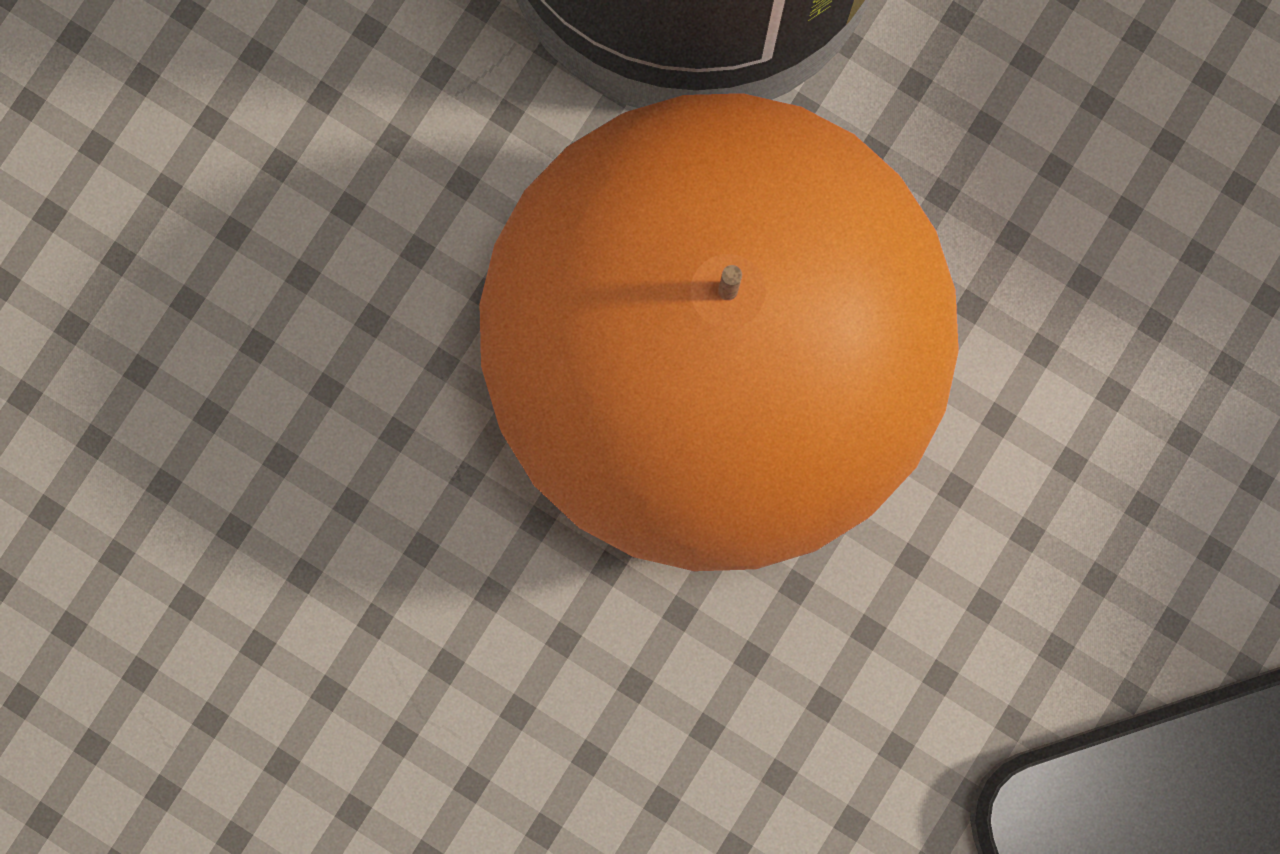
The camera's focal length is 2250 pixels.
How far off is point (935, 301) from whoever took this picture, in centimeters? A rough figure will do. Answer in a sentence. It's about 30 centimeters away.
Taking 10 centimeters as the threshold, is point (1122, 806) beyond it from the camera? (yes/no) Yes.
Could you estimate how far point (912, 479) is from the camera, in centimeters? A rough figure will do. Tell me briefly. Maybe 34 centimeters.
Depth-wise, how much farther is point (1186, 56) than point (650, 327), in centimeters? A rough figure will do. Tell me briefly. About 7 centimeters further away.
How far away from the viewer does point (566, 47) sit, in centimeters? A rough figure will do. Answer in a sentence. The camera is 34 centimeters from point (566, 47).
